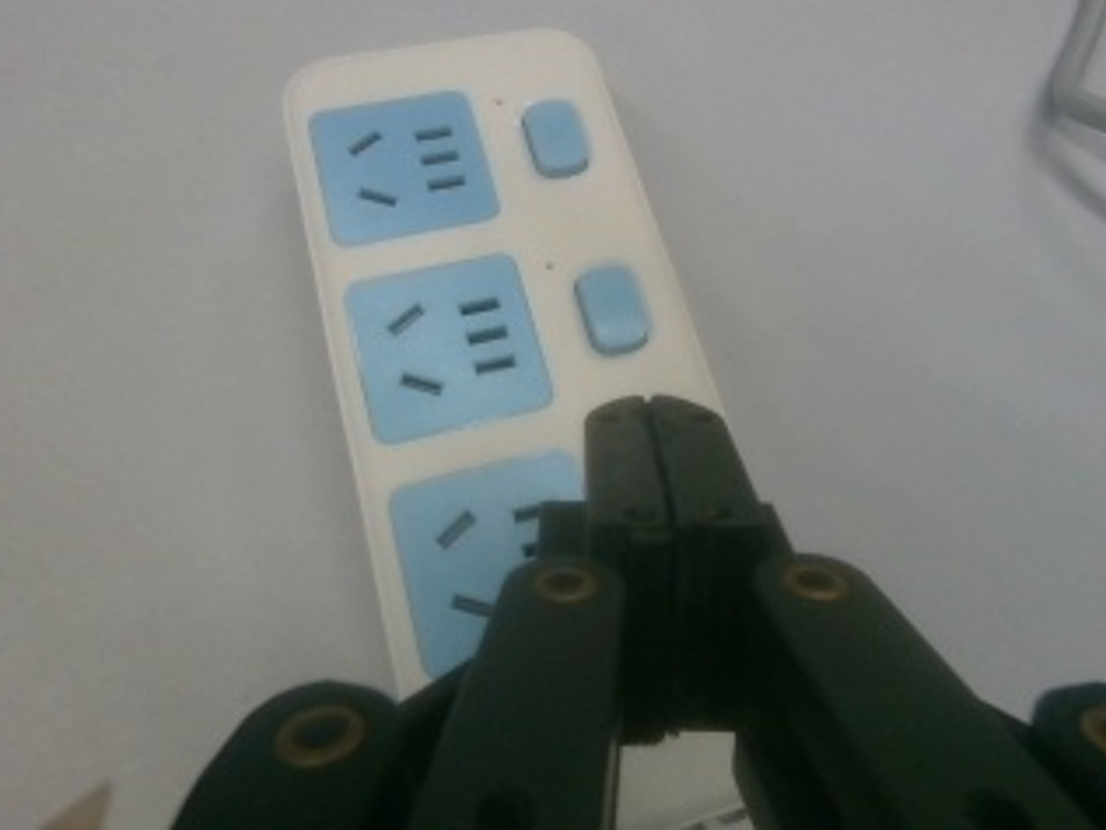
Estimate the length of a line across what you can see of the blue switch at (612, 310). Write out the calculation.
Actual size ≈ 1.2 cm
Edges: (587, 319), (643, 300)
Size in the image = √((643 − 587)² + (319 − 300)²) = 59 px
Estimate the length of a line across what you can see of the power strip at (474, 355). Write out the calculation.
Actual size ≈ 6.9 cm
Edges: (336, 383), (686, 313)
Size in the image = √((686 − 336)² + (383 − 313)²) = 357 px
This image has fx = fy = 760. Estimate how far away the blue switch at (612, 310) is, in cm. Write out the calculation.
Distance = focal length × actual size / size in the image = 760 × 1.2 / 59 = 15.5 cm
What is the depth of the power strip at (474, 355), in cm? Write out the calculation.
Distance = focal length × actual size / size in the image = 760 × 6.9 / 357 = 14.7 cm
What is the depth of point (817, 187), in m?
0.20
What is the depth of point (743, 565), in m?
0.08
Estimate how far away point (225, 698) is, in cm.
14.8
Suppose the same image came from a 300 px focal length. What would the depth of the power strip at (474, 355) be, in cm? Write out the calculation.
Distance = focal length × actual size / size in the image = 300 × 6.9 / 357 = 5.8 cm
